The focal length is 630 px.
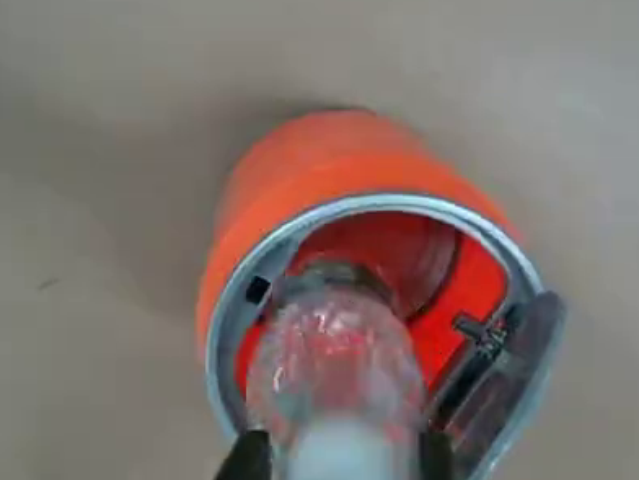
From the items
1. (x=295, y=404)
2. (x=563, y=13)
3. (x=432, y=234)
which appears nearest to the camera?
(x=295, y=404)

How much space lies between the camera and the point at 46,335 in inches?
19.62

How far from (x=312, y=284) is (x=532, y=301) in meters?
0.100

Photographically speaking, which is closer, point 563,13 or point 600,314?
point 563,13

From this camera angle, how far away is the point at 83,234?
47.6cm

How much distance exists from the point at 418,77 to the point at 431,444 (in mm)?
360

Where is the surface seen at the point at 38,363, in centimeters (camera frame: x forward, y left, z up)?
(50.5, 21.5, -9.5)

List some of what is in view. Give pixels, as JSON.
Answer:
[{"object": "water bottle", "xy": [333, 453]}]

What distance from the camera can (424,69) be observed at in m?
0.453

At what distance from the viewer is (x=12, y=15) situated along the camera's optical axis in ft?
1.406

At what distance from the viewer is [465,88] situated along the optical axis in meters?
0.459

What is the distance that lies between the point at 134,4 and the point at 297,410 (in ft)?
1.163

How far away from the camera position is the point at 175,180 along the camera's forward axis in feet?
1.535

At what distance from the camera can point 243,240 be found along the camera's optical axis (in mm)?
276

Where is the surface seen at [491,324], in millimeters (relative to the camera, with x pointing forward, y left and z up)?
(269, -75, -37)

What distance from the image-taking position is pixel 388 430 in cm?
14.9

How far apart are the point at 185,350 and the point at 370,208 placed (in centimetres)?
29.2

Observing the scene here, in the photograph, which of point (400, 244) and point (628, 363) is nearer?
point (400, 244)
